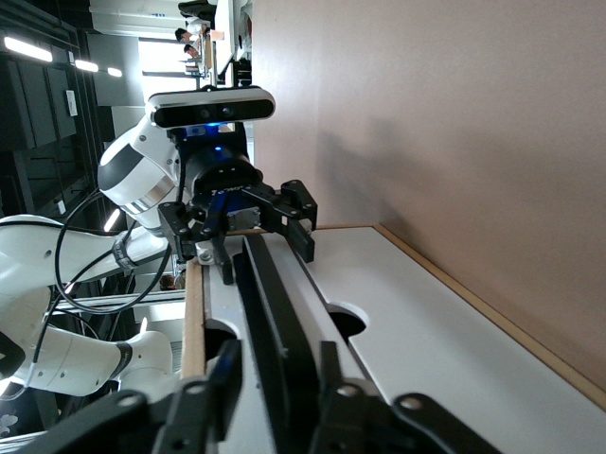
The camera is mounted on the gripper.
Input: Need depth of the point at (x=270, y=303) from the camera.
Output: 18.7 centimetres
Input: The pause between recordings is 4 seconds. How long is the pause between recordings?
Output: 4 seconds
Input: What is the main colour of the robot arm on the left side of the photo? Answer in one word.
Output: White
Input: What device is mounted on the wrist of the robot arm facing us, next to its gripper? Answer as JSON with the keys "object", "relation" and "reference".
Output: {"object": "camera", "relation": "next to", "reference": "gripper"}
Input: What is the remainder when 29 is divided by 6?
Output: The remainder is 5
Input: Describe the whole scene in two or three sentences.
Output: A white robot arm with a camera and a black gripper on its wrist faces the viewer, beside a pale panel with rounded cutouts and wood-coloured edges. A long black bar runs between that gripper and the black fingers at the bottom of the photo. The view looks turned on its side, with bright ceiling lights on the left and people in the background at the top.
